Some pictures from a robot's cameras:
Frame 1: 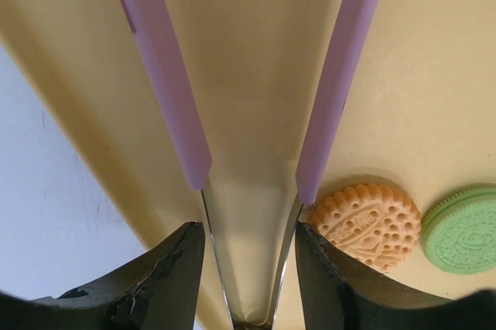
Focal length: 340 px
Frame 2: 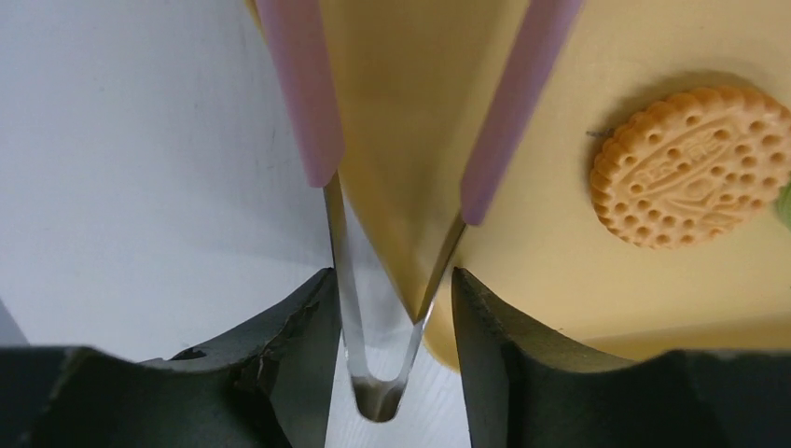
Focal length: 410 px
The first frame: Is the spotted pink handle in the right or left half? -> right
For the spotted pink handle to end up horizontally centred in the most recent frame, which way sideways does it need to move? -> left
